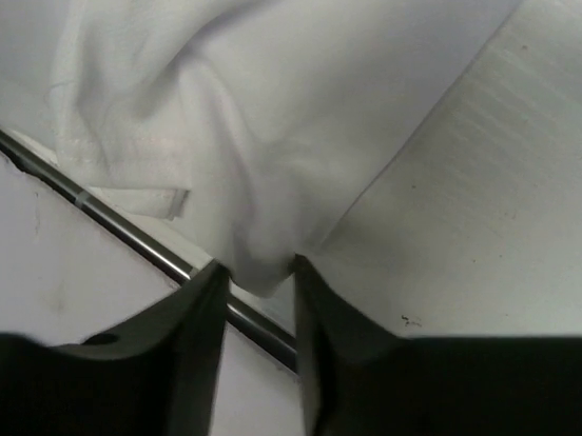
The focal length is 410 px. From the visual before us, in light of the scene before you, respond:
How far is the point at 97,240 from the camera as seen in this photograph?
189 mm

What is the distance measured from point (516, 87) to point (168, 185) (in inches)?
4.19

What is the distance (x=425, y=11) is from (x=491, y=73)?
0.88 inches

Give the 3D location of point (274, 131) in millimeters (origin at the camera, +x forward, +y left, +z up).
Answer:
(125, 5, 26)

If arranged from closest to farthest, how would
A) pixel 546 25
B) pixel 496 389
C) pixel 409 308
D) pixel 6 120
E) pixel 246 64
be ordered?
pixel 496 389 < pixel 546 25 < pixel 246 64 < pixel 409 308 < pixel 6 120

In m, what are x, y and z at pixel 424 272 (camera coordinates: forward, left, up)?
(0.136, -0.044, -0.018)

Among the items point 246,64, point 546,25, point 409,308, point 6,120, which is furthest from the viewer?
point 6,120

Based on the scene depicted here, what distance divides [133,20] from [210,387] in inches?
3.77

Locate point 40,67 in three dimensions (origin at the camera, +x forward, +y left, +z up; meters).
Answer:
(0.154, 0.096, 0.058)

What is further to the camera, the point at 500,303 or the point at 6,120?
the point at 6,120

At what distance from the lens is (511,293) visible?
0.422 ft

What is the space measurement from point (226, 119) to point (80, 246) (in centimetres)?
11.6

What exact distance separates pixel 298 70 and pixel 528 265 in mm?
88

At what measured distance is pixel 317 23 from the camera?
110 mm

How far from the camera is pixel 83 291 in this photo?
0.704 ft

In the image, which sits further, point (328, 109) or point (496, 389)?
point (328, 109)

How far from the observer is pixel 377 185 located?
0.13 metres

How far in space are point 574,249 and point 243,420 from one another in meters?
0.18

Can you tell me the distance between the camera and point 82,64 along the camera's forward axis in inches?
4.35

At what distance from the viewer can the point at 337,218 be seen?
13.6 cm

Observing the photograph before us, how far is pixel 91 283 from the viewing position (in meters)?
0.21

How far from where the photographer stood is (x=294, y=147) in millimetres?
126
